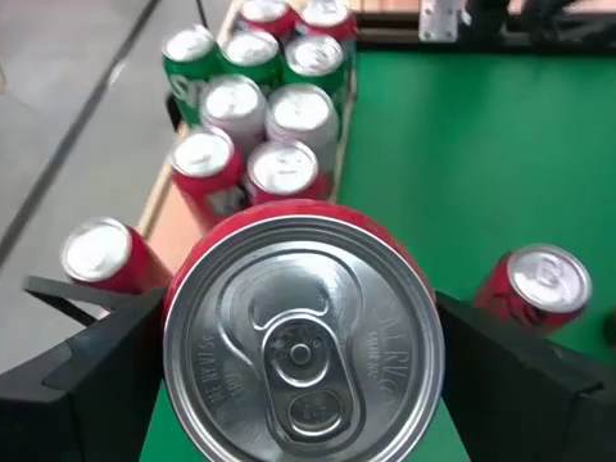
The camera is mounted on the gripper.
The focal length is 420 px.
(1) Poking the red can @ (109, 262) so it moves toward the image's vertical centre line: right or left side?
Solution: left
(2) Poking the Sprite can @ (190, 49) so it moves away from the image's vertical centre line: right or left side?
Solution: right
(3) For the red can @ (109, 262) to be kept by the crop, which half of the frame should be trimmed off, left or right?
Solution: right
